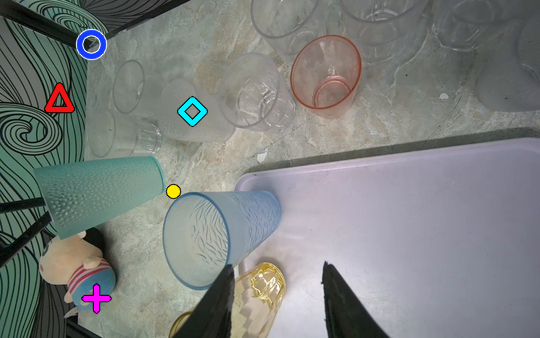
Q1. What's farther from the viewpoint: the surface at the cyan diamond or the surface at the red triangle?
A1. the surface at the red triangle

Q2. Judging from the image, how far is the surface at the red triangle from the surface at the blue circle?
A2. roughly 173 millimeters

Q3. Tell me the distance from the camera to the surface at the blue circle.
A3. roughly 560 millimeters

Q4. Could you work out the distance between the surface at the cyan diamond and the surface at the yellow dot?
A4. roughly 212 millimeters

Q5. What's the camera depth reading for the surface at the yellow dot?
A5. roughly 388 millimeters

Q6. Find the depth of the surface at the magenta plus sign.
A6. roughly 392 millimeters

